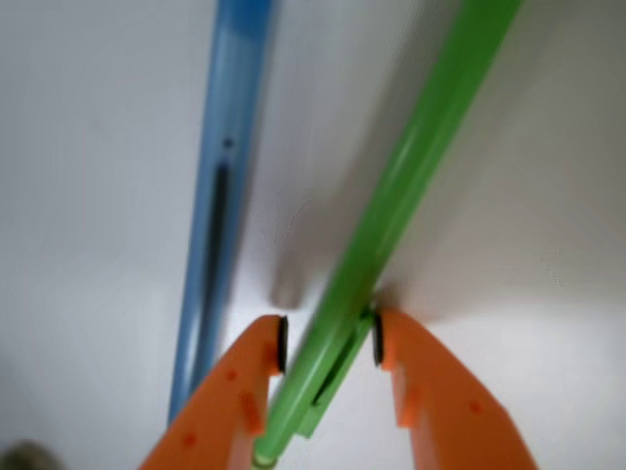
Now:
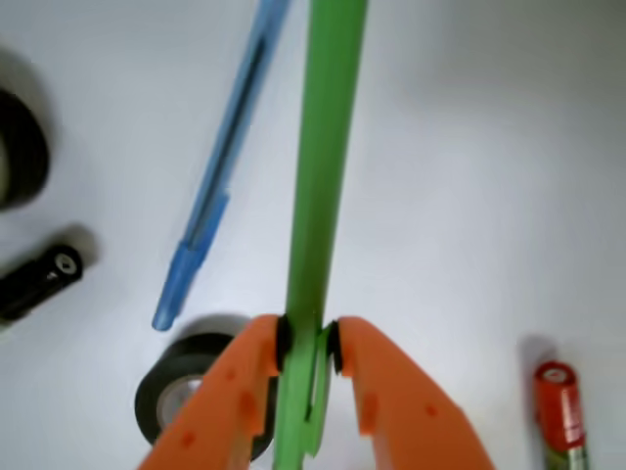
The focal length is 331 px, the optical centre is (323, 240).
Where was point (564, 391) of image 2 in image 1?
out of view
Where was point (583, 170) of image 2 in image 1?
out of view
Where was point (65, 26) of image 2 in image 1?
out of view
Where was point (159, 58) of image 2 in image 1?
out of view
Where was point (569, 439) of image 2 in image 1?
out of view
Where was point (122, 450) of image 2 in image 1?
out of view
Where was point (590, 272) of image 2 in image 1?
out of view
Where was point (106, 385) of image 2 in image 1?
out of view
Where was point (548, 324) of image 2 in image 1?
out of view
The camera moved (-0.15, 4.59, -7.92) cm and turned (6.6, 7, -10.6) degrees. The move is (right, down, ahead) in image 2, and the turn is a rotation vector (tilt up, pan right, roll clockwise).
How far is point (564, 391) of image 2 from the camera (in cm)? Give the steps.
Same point in image 1: out of view, so can't triangulate
Depth: about 14.4 cm
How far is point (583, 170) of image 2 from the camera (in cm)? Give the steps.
Same point in image 1: out of view, so can't triangulate
Depth: about 13.5 cm
